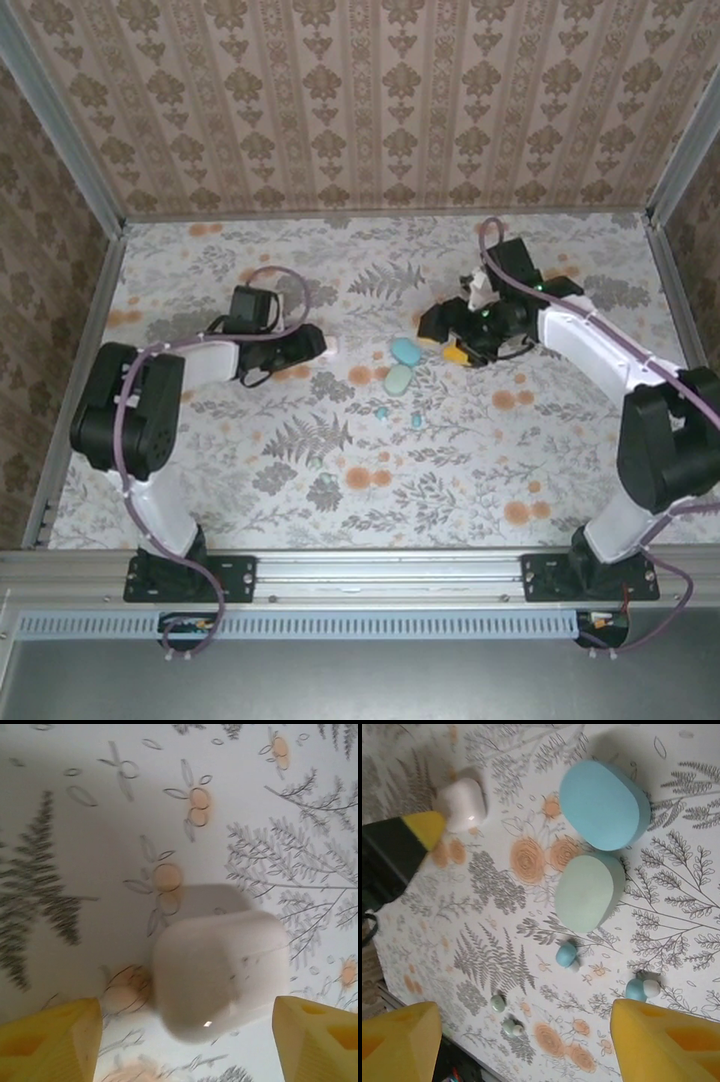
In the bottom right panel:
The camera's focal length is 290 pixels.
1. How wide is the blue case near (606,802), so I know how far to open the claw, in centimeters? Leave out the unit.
4.2
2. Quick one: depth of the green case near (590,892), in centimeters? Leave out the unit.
19.3
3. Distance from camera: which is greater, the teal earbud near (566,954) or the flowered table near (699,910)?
teal earbud
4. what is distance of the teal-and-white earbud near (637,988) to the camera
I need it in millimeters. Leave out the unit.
205
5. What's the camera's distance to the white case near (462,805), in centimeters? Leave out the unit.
26.5
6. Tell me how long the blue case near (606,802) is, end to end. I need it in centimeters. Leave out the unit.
6.0
